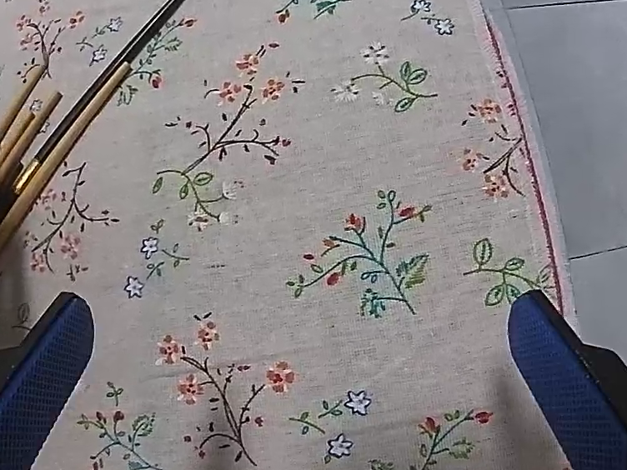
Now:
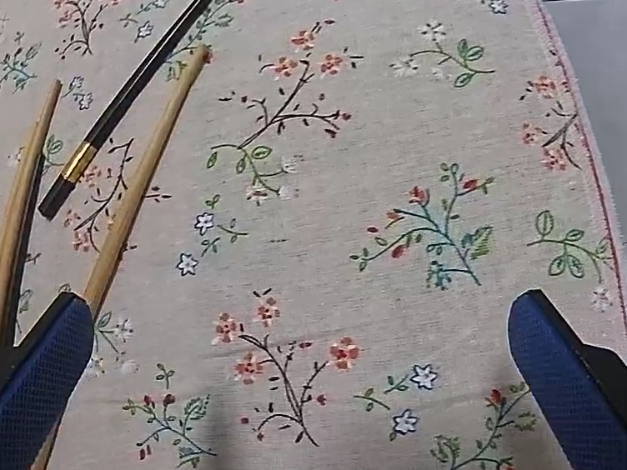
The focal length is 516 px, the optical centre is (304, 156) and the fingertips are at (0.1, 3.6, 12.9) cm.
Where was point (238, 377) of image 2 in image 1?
[180, 397]
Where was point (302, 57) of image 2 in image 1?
[245, 82]
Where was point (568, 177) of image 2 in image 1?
[509, 204]
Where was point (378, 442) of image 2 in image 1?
[313, 464]
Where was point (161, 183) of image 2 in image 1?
[110, 207]
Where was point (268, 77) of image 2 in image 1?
[213, 102]
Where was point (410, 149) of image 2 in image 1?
[347, 176]
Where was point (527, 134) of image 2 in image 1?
[468, 160]
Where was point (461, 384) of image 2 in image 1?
[395, 411]
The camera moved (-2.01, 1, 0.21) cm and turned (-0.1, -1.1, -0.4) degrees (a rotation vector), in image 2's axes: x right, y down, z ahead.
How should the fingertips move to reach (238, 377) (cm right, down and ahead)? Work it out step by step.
In image 1: (180, 397)
Lens distortion: too large to triangulate
Estimated depth: about 17.8 cm
Right of the camera: about -2.4 cm
Down from the camera: about 8.2 cm
From the fingertips = (right, down, depth) - fingertips = (-2.4, 8.2, 17.8) - (0.1, 3.6, 12.9) = (-2.5, 4.6, 4.9) cm
Between the fingers? no
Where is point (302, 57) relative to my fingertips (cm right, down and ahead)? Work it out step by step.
In image 1: (245, 82)
Lens distortion: small
Without the rotation = (245, 82) rotated by (0.1, 1.1, 0.4) degrees = (256, 81)
Disparity in x = 256 - 302 = -46 px
Pixels from centre = 256 - 304 = -48 px
Depth = (focal length * move right - pixels from centre * move ahead) / disparity = (516 * (-2.01) - (-48) * 0.21) / (-46) = (-1037.16 - (-10.08)) / (-46) = -1027.08 / (-46) = 22.3 cm
Right of the camera = (x - centre x) * depth / focal length = (302 - 304) * 22.3 / 516 = -0.1 cm
Down from the camera = (y - centre y) * depth / focal length = (57 - 156) * 22.3 / 516 = -4.3 cm
From the fingertips = (right, down, depth) - fingertips = (-0.1, -4.3, 22.3) - (0.1, 3.6, 12.9) = (-0.2, -7.9, 9.4) cm
Between the fingers? no
